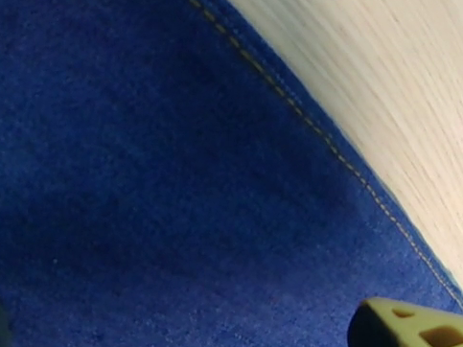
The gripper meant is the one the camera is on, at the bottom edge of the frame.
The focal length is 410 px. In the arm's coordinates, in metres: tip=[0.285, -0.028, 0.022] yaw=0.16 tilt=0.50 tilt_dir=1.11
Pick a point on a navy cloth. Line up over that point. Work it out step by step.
Navy cloth: pixel (61, 132)
Where the gripper would land: (169, 299)
Gap right in the image ~ -0.028 m
Gap up in the image ~ 0.048 m
Image right, in the arm's axes = (cos(yaw), sin(yaw)) = (cos(0.16), sin(0.16)) = (0.987, 0.159)
Image up, in the arm's axes = (-sin(yaw), cos(yaw)) = (-0.159, 0.987)
Move = gap right * image right + gap up * image up = -0.028 * (0.987, 0.159) + 0.048 * (-0.159, 0.987) = (-0.035, 0.043) m
Target = tip + move = (0.285, -0.028) + (-0.035, 0.043) = (0.250, 0.015) m
Distance to move = sqrt((-0.035)**2 + 0.043**2) = 0.055 m
Lined up to begin with (within 0.02 m)? 0.055 >= 0.02, so no
